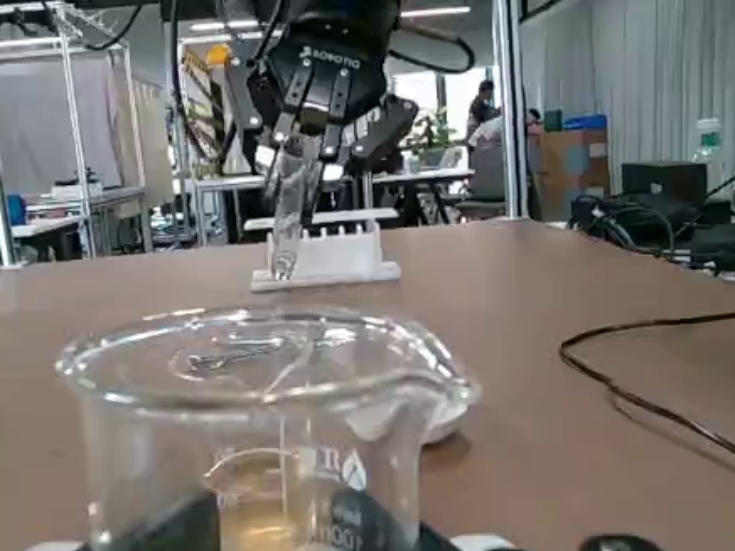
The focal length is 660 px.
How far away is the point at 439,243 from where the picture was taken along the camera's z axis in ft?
4.092

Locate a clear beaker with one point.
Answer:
(270, 472)

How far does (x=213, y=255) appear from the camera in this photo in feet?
4.371

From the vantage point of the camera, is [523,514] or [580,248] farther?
[580,248]

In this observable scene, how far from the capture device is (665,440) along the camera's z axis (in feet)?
1.381

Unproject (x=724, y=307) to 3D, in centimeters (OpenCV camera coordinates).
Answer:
(36.7, 3.3, 70.0)

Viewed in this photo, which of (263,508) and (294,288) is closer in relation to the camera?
(263,508)

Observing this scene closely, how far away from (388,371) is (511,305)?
628mm

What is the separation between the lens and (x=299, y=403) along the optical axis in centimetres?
10.9

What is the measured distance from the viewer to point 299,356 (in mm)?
161

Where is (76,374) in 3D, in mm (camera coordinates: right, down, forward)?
(-57, 19, 124)

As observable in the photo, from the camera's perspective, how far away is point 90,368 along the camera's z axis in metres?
0.128

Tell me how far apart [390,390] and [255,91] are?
0.392m

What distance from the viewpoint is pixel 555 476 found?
38.6 cm

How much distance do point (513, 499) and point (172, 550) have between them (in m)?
0.291

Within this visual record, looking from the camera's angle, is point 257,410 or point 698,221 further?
point 698,221

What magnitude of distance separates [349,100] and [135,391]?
1.150ft

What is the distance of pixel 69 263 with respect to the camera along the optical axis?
136.4cm
